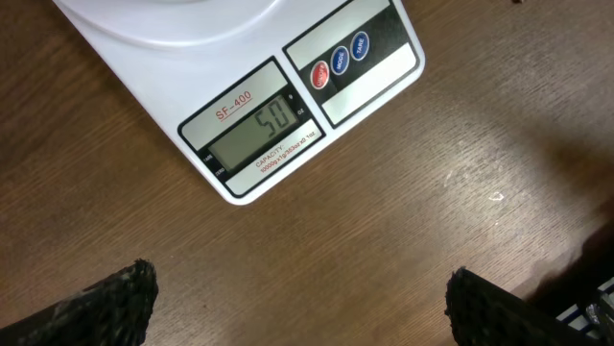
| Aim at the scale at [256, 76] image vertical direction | Up. |
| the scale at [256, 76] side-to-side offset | 2.8 centimetres left. |
